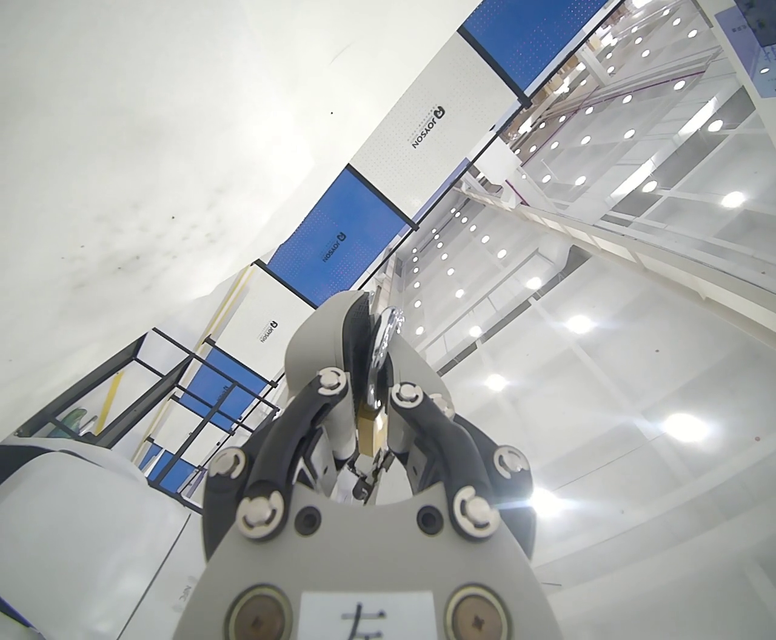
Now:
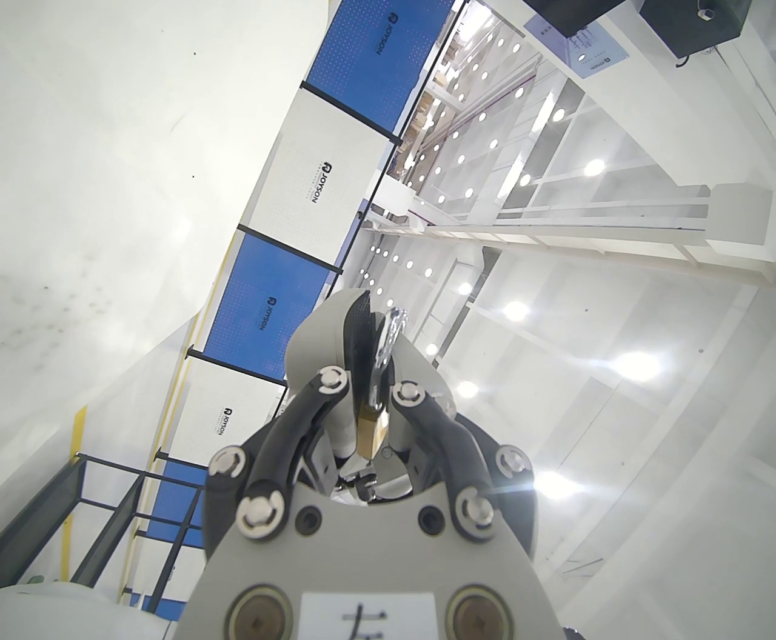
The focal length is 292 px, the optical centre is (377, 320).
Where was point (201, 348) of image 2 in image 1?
[267, 260]
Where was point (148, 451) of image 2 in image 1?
[199, 335]
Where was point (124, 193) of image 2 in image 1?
[269, 127]
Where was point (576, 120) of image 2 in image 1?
[733, 138]
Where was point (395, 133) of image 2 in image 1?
[527, 93]
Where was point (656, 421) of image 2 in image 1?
[677, 487]
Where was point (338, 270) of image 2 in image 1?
[414, 226]
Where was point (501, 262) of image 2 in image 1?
[586, 268]
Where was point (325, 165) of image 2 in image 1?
[438, 109]
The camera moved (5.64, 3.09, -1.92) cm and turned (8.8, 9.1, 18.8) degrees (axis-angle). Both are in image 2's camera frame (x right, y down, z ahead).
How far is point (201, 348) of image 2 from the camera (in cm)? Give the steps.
In image 1: (267, 260)
Lens distortion: small
Corrected for the turn = (267, 260) rotated by (-8.8, -9.1, -18.8) degrees = (205, 351)
Parallax in x = 205 - 201 = 4 px, too small to triangulate
Estimated depth: about 323.9 cm
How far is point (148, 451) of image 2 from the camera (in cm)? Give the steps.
In image 1: (199, 335)
Lens distortion: too large to triangulate
Estimated depth: about 323.6 cm
